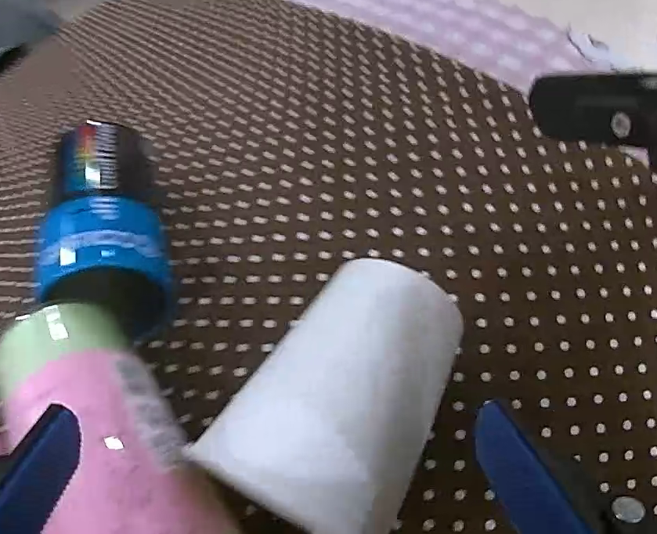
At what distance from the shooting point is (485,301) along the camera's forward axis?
0.688 feet

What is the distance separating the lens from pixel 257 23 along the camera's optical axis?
0.380 m

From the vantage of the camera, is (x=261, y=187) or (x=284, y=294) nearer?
(x=284, y=294)

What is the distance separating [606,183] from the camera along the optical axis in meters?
0.227

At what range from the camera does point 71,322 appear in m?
0.167

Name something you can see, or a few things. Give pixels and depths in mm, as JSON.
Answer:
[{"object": "pink-and-green can", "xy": [131, 475], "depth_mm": 135}, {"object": "blue-and-black can", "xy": [108, 225], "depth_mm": 199}, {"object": "brown dotted tablecloth", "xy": [546, 373], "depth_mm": 187}]

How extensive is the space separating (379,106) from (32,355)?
0.236 m

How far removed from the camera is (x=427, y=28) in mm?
327

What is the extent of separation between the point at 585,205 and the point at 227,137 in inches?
8.66

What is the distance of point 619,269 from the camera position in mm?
203

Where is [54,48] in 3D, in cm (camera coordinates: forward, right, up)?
(49.0, -33.5, 27.9)

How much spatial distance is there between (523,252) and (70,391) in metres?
0.202

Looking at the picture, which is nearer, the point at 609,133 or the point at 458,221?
the point at 609,133

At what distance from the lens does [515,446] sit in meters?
0.094

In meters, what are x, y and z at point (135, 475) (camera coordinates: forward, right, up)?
(0.136, -0.061, -0.068)

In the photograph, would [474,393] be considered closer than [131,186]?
Yes

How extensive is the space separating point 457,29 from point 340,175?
0.543 ft

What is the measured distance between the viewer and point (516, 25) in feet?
1.028
